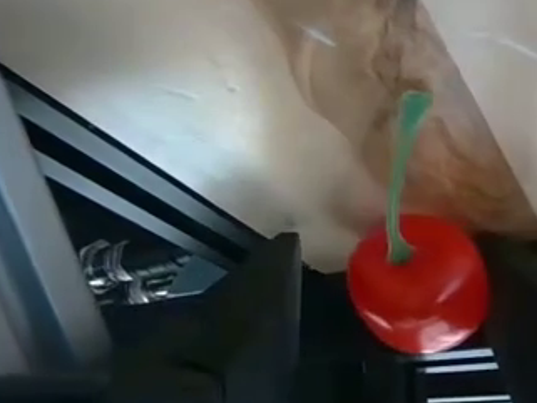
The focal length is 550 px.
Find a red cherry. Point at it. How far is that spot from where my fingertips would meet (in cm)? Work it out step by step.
Where the fingertips would meet: pixel (403, 256), depth ≈ 10.9 cm
Red cherry: pixel (417, 283), depth ≈ 9.1 cm
Ahead = object depth - fingertip depth = 9.1 - 10.9 = -1.8 cm
Right of the fingertips ≈ 0.1 cm
Down from the fingertips ≈ 0.2 cm
Distance = √(ahead² + right² + down²) = √((-1.8)² + 0.1² + 0.2²) = 1.8 cm
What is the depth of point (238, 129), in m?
0.084
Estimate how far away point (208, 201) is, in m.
0.104
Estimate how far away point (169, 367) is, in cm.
5.7
